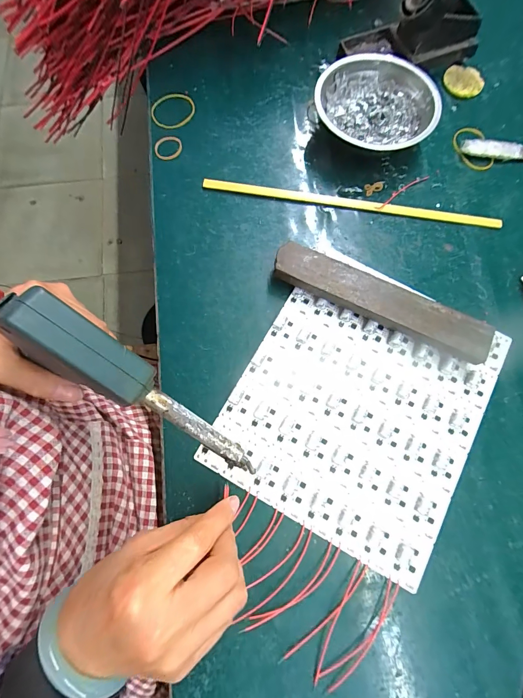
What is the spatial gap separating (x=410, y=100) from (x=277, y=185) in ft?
0.58

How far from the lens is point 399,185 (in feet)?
1.17

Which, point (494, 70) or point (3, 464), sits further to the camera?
point (494, 70)

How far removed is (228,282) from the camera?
0.32 metres

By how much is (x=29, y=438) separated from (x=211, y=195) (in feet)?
0.92

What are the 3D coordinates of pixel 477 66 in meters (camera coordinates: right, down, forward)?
(0.270, -0.352, 0.405)

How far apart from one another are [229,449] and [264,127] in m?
0.36

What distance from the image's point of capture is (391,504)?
0.27 m

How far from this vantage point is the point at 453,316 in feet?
0.94

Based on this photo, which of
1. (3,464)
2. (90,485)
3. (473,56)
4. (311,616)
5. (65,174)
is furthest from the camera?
(65,174)

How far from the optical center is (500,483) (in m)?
0.28

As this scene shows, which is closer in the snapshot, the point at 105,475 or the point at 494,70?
the point at 105,475

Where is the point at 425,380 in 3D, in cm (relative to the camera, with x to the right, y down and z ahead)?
(15.0, 2.9, 29.7)

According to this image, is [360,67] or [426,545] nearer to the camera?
[426,545]

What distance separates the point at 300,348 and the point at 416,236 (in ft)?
0.57

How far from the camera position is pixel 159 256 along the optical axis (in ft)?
1.09

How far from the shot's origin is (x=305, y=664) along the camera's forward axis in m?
0.24

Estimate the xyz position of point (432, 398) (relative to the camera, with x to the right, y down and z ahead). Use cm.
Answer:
(15.5, 4.5, 29.2)

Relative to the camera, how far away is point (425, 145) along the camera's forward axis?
1.216 feet

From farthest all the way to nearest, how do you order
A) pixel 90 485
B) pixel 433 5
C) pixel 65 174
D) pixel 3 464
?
pixel 65 174 > pixel 433 5 > pixel 90 485 > pixel 3 464

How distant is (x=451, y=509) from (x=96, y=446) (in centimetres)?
31.8

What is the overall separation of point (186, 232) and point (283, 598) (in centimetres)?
33.7

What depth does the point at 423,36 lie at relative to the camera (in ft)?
1.20
